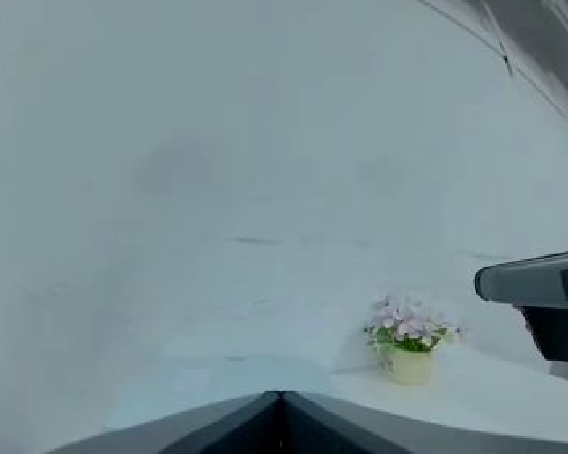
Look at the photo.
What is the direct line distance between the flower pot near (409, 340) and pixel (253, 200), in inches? 17.7 inches.
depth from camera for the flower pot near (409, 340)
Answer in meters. 0.450 meters.
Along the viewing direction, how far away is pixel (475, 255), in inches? 25.9 inches.
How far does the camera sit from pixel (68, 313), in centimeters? 37.8 centimeters.
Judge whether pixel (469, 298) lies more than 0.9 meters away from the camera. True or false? False.
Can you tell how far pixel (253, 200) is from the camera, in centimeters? 51.1 centimeters.
